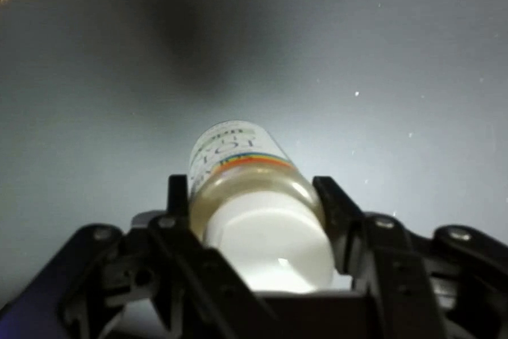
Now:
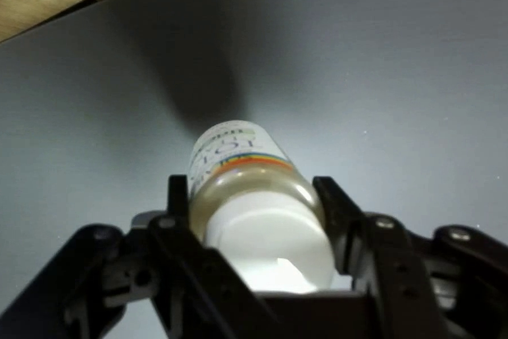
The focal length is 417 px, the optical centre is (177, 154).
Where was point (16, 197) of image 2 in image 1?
[99, 82]
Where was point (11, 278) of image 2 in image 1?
[97, 149]
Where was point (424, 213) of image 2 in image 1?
[433, 72]
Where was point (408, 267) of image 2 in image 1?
on the gripper
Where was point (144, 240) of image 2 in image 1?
on the gripper
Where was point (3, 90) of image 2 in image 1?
out of view
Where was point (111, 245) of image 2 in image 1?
on the gripper
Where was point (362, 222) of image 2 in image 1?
on the gripper
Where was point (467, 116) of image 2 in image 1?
out of view
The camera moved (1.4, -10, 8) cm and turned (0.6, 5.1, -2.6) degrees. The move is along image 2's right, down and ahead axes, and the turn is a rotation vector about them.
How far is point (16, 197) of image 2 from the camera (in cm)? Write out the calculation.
Same point in image 1: (99, 82)
Lens distortion: small
With the camera's turn undone = (99, 82) rotated by (-0.6, -5.1, 2.6) degrees = (63, 81)
Disparity in y = 81 − 197 = -116 px
Pixels from centre = 81 − 154 = -73 px
Depth = (focal length × move down − pixels from centre × move ahead) / disparity = (417 × (-10) − (-73) × 8) / (-116) = (-4170 − (-584)) / (-116) = -3586 / (-116) = 30.9 cm
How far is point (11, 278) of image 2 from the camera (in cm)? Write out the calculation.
Same point in image 1: (97, 149)
Lens distortion: small
With the camera's turn undone = (97, 149) rotated by (-0.6, -5.1, 2.6) degrees = (58, 149)
Disparity in y = 149 − 278 = -129 px
Pixels from centre = 149 − 154 = -5 px
Depth = (focal length × move down − pixels from centre × move ahead) / disparity = (417 × (-10) − (-5) × 8) / (-129) = (-4170 − (-40)) / (-129) = -4130 / (-129) = 32.0 cm
